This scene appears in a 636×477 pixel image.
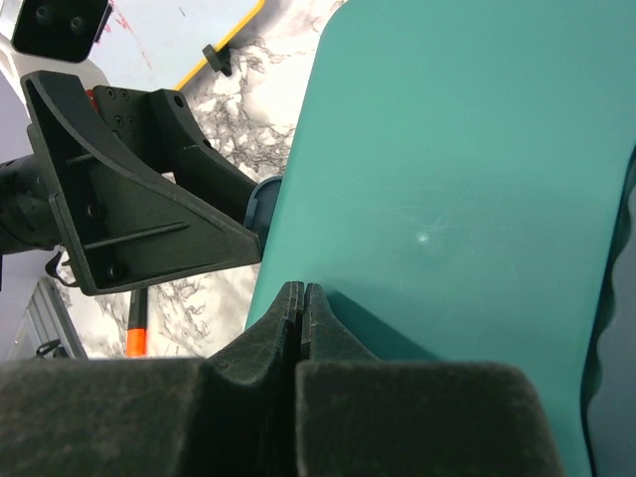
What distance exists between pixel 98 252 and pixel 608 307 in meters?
0.20

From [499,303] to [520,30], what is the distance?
0.287 ft

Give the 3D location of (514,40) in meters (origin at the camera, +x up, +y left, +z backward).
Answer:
(0.065, -0.062, -0.124)

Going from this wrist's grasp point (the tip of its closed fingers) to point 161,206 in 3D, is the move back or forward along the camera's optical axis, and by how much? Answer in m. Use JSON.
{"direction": "forward", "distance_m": 0.028}

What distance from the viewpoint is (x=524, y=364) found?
0.347ft

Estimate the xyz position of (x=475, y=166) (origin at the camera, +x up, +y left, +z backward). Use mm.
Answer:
(25, -51, -127)

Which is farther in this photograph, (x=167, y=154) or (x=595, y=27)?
(x=167, y=154)

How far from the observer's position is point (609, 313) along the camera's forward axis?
98 millimetres

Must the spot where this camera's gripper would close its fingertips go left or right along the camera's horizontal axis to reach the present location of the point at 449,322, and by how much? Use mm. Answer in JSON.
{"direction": "right", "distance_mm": 45}

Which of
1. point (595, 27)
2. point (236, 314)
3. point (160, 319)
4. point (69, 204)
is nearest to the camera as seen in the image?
point (595, 27)

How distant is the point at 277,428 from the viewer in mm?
61

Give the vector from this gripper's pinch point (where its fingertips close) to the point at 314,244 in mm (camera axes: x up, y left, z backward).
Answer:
(18, -3, -8)

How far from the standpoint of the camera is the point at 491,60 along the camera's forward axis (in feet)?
0.42

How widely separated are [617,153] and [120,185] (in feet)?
0.62

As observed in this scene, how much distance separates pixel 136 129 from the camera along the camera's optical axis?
8.66 inches

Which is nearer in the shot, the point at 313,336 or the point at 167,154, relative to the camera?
the point at 313,336

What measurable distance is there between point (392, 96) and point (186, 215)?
0.10 meters

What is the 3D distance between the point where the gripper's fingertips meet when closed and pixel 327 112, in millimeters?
74

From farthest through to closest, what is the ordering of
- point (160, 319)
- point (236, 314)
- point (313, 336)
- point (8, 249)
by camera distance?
point (160, 319) → point (236, 314) → point (8, 249) → point (313, 336)

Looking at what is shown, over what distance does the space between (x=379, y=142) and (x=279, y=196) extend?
0.05 m

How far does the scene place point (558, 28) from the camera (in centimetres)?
11.6

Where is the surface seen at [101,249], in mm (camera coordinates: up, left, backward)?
(-4, 104, -183)

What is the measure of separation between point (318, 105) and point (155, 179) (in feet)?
0.26

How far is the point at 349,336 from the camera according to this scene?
9.2 centimetres

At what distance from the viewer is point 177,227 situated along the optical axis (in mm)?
177

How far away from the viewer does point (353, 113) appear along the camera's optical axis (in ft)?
0.51

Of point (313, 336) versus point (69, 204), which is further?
point (69, 204)
